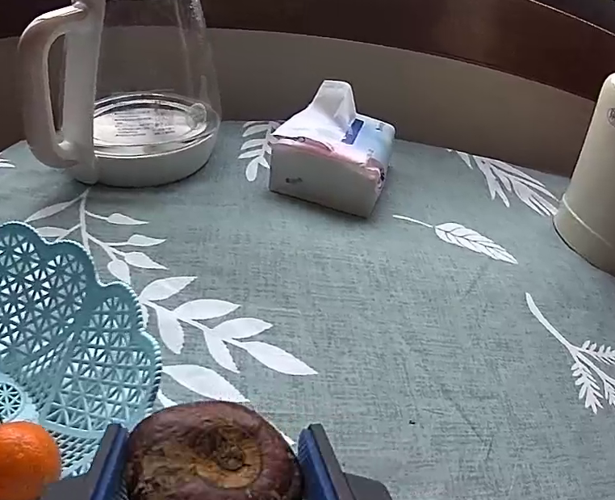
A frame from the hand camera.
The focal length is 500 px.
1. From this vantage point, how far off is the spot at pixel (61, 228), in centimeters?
33.3 centimeters.
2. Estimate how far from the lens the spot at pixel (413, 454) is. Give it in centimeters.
23.0 centimeters.
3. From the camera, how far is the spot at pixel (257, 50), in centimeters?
59.9 centimeters.
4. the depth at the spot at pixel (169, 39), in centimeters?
38.1 centimeters.
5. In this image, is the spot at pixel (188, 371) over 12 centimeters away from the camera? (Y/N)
Y.
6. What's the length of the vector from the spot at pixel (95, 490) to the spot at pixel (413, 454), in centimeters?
18.6 centimeters.
